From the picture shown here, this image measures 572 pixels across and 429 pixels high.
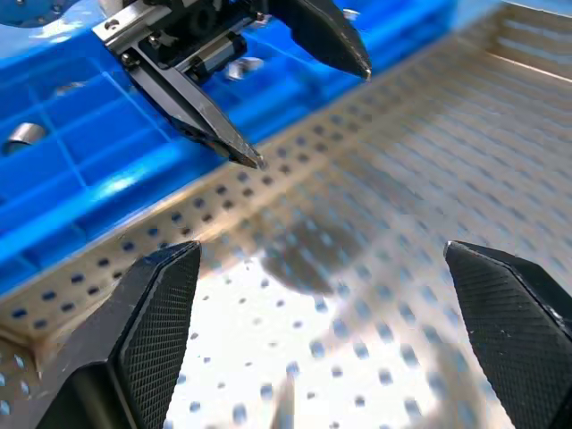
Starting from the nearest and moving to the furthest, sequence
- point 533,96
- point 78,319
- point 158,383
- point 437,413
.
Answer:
1. point 158,383
2. point 437,413
3. point 78,319
4. point 533,96

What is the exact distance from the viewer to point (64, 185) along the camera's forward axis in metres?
0.24

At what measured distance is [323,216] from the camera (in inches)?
8.33

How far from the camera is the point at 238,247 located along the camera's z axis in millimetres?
206

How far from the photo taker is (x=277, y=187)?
22.6cm

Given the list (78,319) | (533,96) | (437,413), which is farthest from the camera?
(533,96)

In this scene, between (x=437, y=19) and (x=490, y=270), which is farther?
(x=437, y=19)

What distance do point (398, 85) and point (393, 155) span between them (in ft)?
0.21

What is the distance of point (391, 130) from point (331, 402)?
6.95 inches

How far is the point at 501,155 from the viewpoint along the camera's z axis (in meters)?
0.22

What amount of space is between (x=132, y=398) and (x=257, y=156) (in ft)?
0.33

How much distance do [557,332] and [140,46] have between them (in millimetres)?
167

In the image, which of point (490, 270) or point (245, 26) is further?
point (245, 26)

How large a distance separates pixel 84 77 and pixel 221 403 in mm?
339

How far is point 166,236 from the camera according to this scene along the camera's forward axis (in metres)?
0.20

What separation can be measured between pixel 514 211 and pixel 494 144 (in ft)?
0.18

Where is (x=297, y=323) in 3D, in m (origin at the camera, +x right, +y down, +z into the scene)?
(0.008, 0.054, 0.176)

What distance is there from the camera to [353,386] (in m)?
0.15

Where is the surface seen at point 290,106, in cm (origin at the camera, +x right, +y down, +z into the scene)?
(0.6, -6.5, 21.1)

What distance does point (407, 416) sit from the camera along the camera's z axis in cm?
14.3

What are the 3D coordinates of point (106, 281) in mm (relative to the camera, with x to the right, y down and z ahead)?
(-95, 36, 192)

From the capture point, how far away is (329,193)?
220 millimetres

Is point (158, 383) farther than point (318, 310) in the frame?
No
